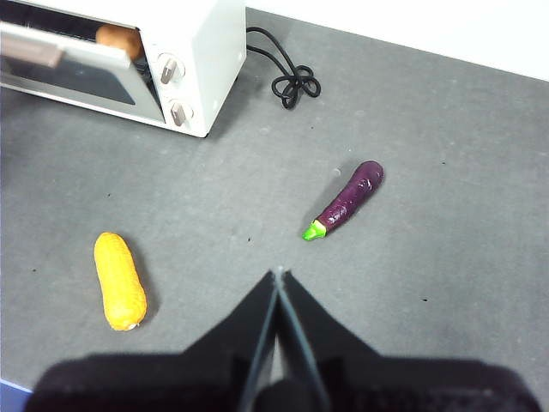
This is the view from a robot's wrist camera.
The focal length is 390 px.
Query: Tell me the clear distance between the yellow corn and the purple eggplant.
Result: 21 centimetres.
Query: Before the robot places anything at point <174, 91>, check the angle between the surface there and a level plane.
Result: 89°.
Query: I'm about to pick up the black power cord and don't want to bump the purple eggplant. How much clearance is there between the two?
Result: 18 centimetres.
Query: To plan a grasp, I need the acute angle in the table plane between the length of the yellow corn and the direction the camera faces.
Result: 29°.
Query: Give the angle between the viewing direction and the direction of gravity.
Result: 32°.
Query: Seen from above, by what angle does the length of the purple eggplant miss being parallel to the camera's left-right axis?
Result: 50°.
